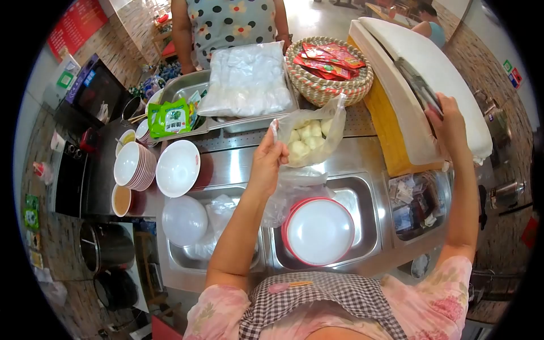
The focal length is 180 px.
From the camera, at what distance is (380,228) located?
43.7 centimetres

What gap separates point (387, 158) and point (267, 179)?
39.8 centimetres

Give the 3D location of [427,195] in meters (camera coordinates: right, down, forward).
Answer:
(0.572, 0.094, 0.481)

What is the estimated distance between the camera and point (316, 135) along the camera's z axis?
0.490 meters

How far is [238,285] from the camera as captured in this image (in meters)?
0.292

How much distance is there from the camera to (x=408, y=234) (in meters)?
0.468

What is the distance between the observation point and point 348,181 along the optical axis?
1.801 ft

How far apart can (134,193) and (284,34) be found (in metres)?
1.071

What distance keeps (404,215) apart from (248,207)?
491 mm

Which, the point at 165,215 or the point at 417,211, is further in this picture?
the point at 417,211

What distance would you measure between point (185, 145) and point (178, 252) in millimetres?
347

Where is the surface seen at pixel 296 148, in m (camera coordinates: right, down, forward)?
(0.046, -0.059, 0.444)

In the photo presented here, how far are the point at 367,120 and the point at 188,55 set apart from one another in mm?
870

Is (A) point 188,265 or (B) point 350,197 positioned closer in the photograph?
(A) point 188,265

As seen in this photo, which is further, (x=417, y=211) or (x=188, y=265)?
(x=417, y=211)

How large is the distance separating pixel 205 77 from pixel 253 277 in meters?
0.760

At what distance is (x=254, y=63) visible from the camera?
1.700 ft

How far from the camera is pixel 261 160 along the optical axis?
1.063 ft

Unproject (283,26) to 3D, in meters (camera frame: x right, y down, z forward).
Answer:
(0.029, -0.794, 0.710)

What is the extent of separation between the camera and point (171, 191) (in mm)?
474

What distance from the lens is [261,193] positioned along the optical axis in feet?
1.070
